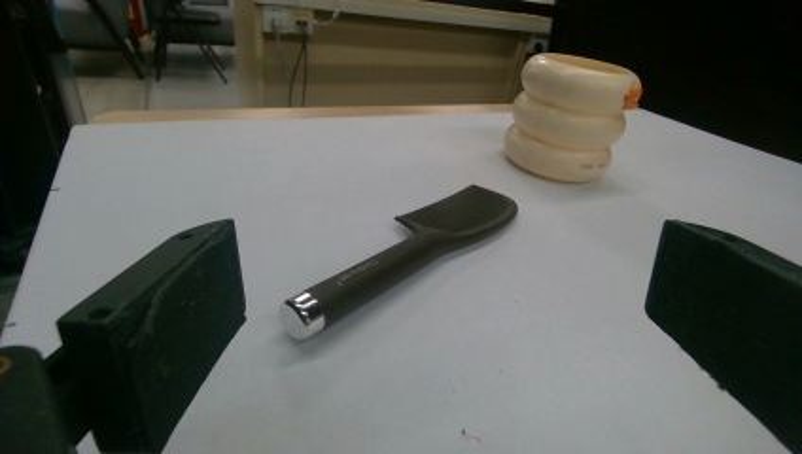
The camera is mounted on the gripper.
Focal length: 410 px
Operator: Does `assert z(the handle) <= z(the cup)` pass, with z the distance along the camera's optical axis?
Robot: yes
Operator: To slide the cup away from the centre of the photo, which side of it should you push on, left or right?
Robot: left
Operator: Suppose a depth sensor's output is colored so far things are bright and near things are dark. Which of the cup or the handle shows up brighter?
Robot: the cup
Operator: From the camera's perspective, is 'to the left of the cup' a wrong description of where the handle is?
Robot: no
